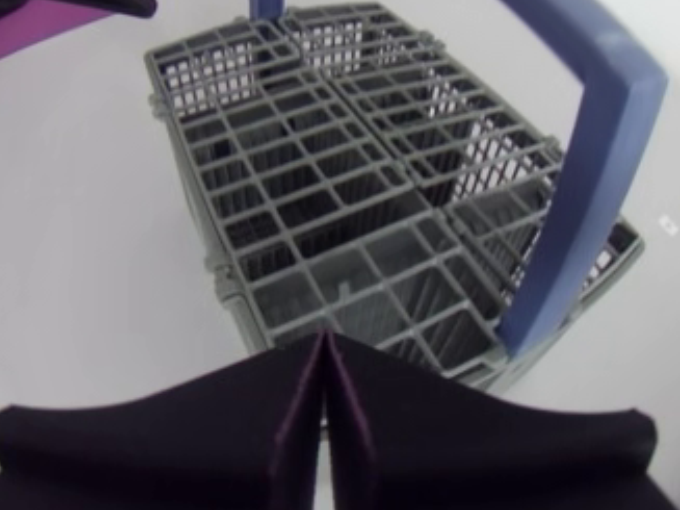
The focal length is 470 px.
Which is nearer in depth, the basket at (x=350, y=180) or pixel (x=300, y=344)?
Pixel (x=300, y=344) is in front.

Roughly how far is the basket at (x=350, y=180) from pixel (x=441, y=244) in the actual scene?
4 cm

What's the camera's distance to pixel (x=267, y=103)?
Looks like 19 cm.

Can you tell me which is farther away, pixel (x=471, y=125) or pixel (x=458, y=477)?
It would be pixel (x=471, y=125).

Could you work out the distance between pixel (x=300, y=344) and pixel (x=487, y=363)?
Looks like 6 cm.

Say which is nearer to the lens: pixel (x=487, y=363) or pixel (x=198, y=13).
Pixel (x=487, y=363), by the look of it.

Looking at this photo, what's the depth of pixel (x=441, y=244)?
Depth: 15 cm.

